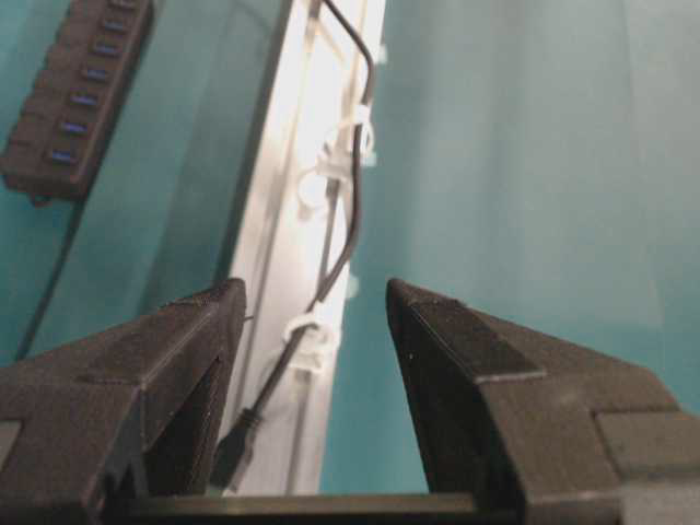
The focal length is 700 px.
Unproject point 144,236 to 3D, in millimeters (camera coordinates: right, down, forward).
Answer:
(-104, -12, 377)

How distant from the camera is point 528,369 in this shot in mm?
87

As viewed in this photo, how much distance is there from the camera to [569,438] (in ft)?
0.24

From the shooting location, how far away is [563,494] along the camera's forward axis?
67 mm

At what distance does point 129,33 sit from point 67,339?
20.0 cm

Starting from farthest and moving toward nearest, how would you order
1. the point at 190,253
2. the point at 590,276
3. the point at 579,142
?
the point at 579,142 > the point at 590,276 > the point at 190,253

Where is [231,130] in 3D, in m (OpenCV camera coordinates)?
(-0.064, -0.078, 0.424)

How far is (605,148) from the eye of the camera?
18.39 inches

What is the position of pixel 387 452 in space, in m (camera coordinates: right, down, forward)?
(0.025, 0.095, 0.342)

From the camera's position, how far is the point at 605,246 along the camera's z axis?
426mm

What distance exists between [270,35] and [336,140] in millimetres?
131

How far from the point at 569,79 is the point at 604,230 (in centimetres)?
12.6

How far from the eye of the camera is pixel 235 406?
1.051 feet

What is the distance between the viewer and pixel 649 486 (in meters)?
0.07

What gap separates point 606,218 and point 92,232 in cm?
30.8

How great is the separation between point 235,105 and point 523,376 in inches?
14.82

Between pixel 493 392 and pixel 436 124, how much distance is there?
1.281ft

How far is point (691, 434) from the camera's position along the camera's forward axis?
7.5 centimetres

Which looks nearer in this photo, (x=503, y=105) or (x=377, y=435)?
(x=377, y=435)

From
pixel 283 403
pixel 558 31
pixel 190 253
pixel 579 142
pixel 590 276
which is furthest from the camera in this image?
pixel 558 31

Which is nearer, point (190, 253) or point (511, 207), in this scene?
point (190, 253)

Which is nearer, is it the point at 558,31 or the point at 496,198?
the point at 496,198

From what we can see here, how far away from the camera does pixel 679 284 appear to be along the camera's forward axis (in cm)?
42.1
